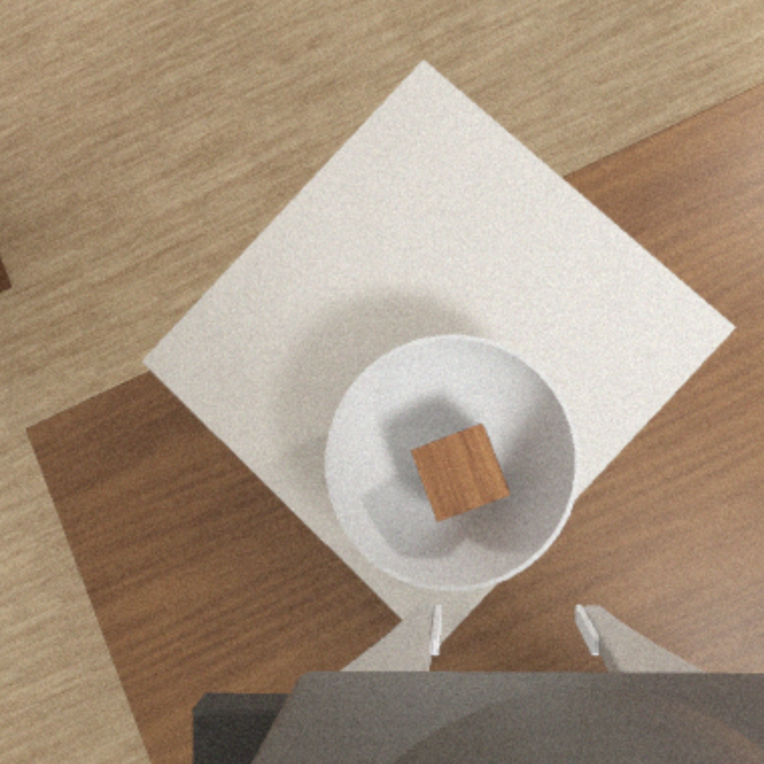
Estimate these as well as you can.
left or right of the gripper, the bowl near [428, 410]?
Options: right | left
left
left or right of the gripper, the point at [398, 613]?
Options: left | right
left
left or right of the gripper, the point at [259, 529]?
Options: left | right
left
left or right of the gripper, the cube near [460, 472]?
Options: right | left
left
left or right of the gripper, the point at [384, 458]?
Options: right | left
left
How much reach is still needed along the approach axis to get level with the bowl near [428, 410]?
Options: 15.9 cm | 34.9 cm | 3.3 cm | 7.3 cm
34.9 cm
